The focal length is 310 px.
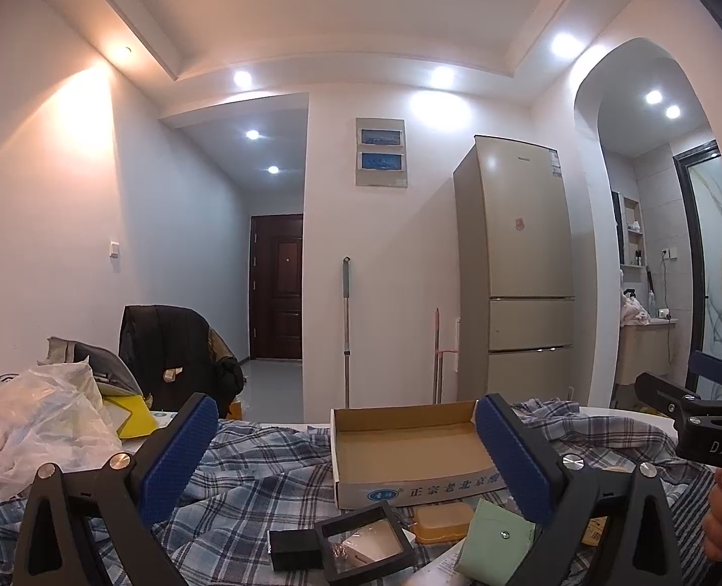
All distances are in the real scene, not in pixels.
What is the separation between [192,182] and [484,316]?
9.126ft

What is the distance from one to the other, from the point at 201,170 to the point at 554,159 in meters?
3.086

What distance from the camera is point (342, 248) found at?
181.3 centimetres

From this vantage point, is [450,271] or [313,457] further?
[450,271]

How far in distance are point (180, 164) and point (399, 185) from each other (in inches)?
78.55

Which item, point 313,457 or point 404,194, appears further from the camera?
point 404,194

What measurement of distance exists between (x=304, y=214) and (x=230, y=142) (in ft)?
5.191

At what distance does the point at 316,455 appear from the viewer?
15.03 inches

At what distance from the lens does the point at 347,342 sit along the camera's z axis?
177.0cm

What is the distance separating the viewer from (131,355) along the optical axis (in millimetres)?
1140

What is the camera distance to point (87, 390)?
29.9cm

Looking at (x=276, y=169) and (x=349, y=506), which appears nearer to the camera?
(x=349, y=506)

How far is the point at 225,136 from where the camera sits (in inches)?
96.92

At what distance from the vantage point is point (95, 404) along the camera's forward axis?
28.7 cm

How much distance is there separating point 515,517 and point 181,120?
112.96 inches

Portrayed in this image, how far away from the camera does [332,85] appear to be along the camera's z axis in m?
1.843

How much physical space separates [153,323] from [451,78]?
235.9cm

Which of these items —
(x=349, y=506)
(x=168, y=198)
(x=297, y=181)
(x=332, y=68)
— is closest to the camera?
(x=349, y=506)

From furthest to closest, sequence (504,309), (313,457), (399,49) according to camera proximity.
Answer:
(399,49) → (504,309) → (313,457)

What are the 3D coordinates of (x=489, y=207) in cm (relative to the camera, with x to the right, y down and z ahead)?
(60.7, -40.8, 133.8)

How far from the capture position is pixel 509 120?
6.146 ft

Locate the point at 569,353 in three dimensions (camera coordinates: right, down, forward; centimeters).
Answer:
(108.7, 29.9, 132.8)

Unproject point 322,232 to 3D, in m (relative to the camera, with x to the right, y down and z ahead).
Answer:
(-0.228, -0.360, 1.815)
